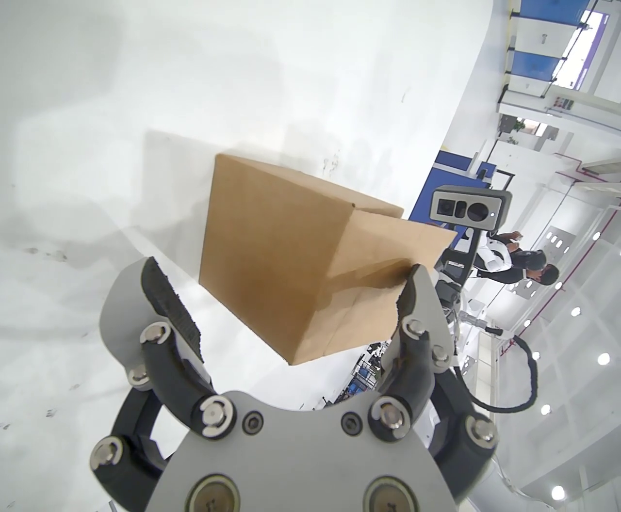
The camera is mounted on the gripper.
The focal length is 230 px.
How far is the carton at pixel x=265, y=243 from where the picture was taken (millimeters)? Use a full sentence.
The camera sees the carton at pixel x=265, y=243 at a depth of 109 mm.

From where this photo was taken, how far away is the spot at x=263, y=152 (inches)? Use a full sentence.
Relative to the camera, the spot at x=263, y=152 sits at a depth of 5.5 in.

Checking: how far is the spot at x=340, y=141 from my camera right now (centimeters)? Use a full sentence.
From the viewpoint of this photo, the spot at x=340, y=141 is 19.8 cm away.

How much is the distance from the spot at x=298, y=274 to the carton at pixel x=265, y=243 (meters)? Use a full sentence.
Taking depth into account, the spot at x=298, y=274 and the carton at pixel x=265, y=243 are 0.023 m apart.

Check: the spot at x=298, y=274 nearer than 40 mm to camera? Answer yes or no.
No

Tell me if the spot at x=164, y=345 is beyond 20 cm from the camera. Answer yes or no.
No

